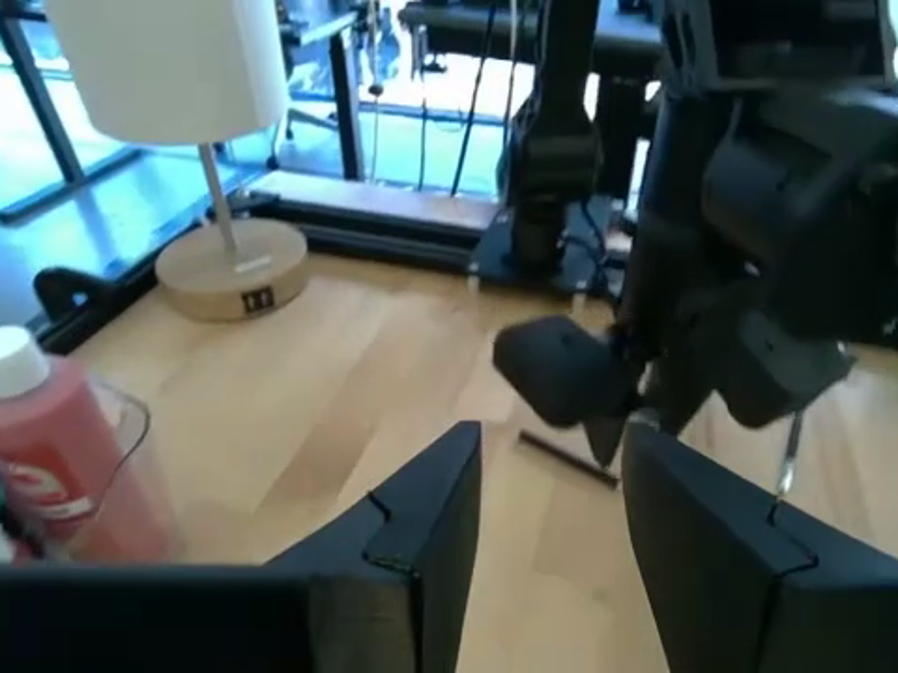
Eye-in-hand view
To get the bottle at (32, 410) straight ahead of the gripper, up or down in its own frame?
down
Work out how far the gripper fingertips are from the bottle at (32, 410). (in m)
approximately 0.28 metres
